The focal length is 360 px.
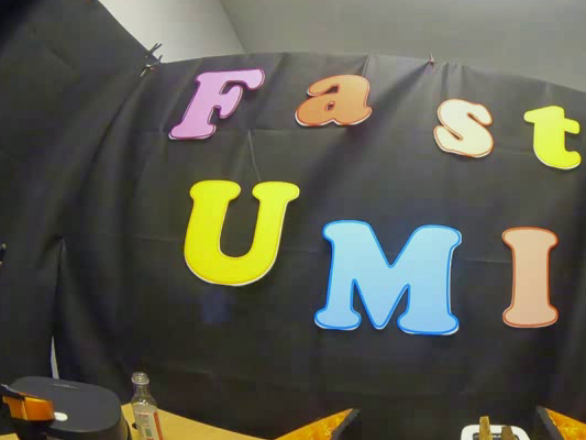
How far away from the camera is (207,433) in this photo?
0.783 metres

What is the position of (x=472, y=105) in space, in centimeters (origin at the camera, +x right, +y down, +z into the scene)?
(57.9, -48.3, 107.2)

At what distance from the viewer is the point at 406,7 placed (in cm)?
233.6

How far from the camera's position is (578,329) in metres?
0.700

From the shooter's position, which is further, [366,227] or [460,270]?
[366,227]

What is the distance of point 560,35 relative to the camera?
183.5 cm

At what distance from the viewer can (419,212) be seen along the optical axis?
947 millimetres

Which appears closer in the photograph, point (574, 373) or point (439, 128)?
point (574, 373)

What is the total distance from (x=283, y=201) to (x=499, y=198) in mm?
641

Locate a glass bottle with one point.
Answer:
[146, 424]

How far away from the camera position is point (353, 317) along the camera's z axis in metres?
0.883

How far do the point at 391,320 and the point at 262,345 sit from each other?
0.366 metres

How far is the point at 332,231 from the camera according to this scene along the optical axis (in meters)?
0.977

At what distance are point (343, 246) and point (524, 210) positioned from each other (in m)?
0.556

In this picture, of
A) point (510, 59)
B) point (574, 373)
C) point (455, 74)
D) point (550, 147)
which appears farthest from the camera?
point (510, 59)

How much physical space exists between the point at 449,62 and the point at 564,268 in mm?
1008

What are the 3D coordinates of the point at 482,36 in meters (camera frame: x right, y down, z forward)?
(1.308, -1.806, 2.277)

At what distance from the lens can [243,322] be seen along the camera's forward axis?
3.093ft
